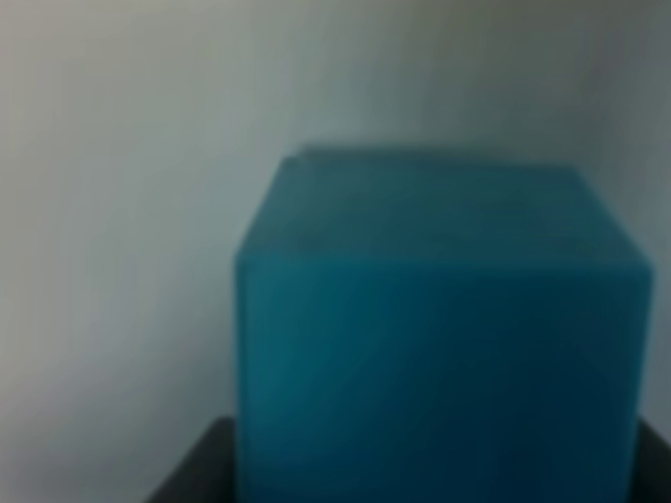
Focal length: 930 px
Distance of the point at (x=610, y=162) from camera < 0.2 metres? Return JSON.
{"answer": true}
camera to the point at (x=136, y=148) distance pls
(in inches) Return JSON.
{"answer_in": 5.6}
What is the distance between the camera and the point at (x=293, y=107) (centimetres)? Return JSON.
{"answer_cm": 14.0}
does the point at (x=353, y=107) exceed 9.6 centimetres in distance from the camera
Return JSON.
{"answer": true}
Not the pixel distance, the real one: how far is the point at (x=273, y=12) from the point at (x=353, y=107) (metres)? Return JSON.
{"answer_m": 0.018}
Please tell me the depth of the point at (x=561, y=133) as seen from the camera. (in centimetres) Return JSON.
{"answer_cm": 14.4}
